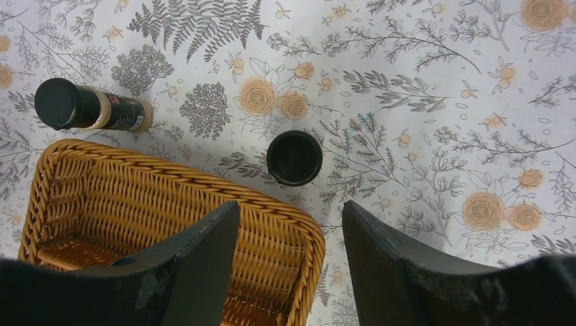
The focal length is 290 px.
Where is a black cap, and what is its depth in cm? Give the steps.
Pixel: (295, 149)
Opposite edges: (266, 158), (322, 158)
Apparent size = 322 - 266 = 56 px
True size ≈ 4.0 cm
Distance = focal length × true size / apparent size = 290 × 4.0 / 56 = 20.7 cm
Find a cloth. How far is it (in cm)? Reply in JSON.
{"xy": [426, 85], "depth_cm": 29.7}
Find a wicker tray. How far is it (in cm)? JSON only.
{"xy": [117, 198], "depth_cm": 33.7}
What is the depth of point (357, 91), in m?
0.305
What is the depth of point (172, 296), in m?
0.068
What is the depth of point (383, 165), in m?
0.307
